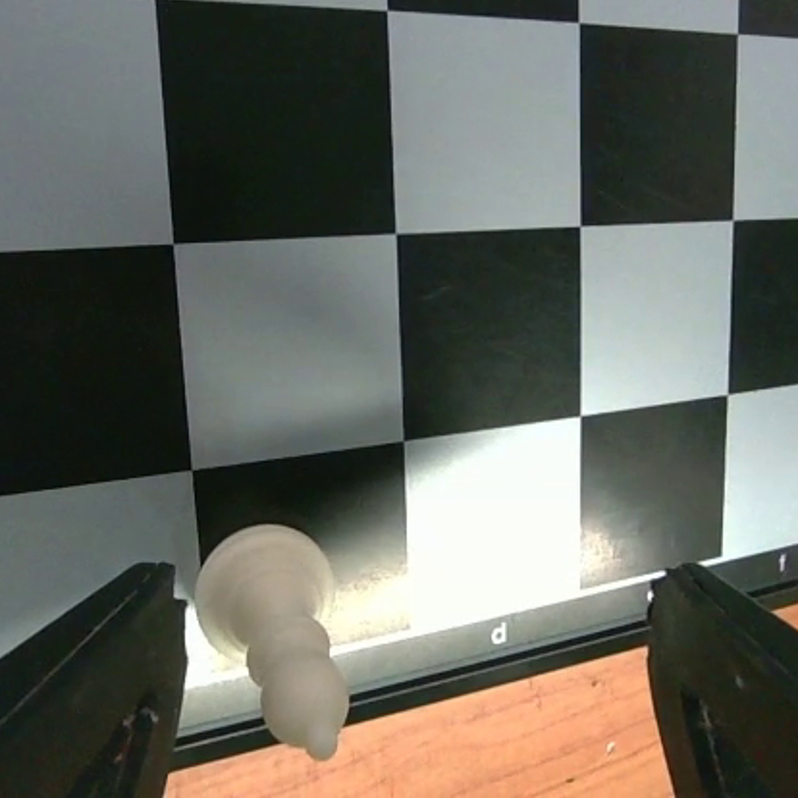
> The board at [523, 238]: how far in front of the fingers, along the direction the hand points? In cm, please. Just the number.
4.3
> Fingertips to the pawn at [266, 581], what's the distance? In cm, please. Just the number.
2.2
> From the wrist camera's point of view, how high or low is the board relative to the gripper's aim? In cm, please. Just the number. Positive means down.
-3.6
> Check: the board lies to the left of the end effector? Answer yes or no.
no
